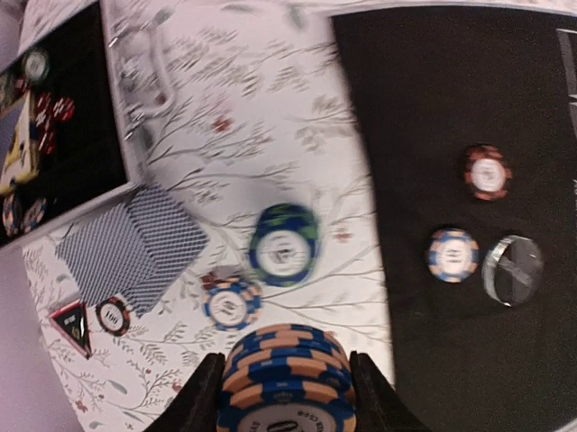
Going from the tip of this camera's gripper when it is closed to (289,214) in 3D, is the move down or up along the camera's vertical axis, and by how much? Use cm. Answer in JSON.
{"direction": "up", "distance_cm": 5.0}

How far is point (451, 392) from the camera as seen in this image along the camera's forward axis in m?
0.220

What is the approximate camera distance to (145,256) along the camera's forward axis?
8.61 inches

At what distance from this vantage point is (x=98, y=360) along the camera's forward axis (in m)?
0.249

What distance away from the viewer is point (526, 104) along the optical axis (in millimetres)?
205

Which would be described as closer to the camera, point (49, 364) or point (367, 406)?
point (367, 406)

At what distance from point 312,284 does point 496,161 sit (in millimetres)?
179

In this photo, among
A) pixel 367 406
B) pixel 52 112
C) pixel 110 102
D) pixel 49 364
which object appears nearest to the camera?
pixel 367 406

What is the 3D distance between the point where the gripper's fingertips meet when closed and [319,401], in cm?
2.9

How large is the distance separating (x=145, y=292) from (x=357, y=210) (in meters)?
0.176

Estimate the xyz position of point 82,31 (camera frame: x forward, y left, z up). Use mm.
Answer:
(217, 197, 175)

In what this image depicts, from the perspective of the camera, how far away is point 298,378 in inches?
2.69

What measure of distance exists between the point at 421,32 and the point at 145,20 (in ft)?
0.821

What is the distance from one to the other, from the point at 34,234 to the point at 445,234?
0.360m

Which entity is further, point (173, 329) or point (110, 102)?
point (173, 329)

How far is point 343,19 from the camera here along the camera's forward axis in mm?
196

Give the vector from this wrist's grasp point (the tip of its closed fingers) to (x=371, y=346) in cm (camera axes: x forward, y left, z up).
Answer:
(13.4, -7.0, -5.8)

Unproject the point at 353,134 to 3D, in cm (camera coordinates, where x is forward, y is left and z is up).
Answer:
(22.5, -5.2, 5.9)

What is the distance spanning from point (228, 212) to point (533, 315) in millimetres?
295

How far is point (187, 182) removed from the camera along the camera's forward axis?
0.237 meters

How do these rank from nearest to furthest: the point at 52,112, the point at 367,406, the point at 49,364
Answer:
the point at 367,406
the point at 52,112
the point at 49,364

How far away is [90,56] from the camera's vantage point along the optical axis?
22.2 centimetres

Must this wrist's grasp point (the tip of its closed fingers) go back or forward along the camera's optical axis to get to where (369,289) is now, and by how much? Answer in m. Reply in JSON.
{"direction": "forward", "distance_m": 0.134}

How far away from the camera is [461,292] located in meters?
0.218

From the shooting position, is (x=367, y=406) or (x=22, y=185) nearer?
(x=367, y=406)

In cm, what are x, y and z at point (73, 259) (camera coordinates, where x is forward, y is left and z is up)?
(21.7, 18.1, -4.1)

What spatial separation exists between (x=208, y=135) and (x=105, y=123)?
8.6cm
